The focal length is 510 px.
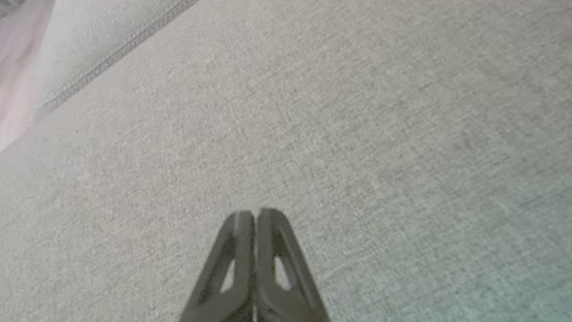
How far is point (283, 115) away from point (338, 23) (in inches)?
2.25

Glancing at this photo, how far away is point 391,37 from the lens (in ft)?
0.693

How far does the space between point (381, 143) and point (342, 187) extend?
0.067 feet

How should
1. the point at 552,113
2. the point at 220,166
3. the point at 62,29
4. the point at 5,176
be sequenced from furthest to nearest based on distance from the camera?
the point at 62,29 → the point at 5,176 → the point at 220,166 → the point at 552,113

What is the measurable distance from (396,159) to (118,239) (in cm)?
12.1

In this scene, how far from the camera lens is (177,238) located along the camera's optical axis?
7.67 inches

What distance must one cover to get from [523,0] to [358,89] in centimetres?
6.5

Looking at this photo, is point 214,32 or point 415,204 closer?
point 415,204

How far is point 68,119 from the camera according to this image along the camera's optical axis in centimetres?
34.6

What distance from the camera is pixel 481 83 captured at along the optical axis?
0.567ft

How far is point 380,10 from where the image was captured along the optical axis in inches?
8.96

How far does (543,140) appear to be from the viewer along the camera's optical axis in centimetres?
14.9

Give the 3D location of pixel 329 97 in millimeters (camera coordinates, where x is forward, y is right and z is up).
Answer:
(205, 17, 25)

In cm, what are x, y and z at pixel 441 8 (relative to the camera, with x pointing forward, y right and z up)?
(20.7, 6.1, 6.0)

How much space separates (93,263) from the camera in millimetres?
210

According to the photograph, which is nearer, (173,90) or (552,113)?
(552,113)

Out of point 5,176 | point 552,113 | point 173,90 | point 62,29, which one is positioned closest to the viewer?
point 552,113

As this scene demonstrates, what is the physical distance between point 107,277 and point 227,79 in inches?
4.39

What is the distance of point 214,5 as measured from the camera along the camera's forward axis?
13.87 inches

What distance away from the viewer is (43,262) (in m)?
0.231

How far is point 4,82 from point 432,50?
7.876ft

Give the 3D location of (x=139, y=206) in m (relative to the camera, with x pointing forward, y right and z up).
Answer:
(0.220, -0.065, -0.020)

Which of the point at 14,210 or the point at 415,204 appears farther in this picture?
the point at 14,210
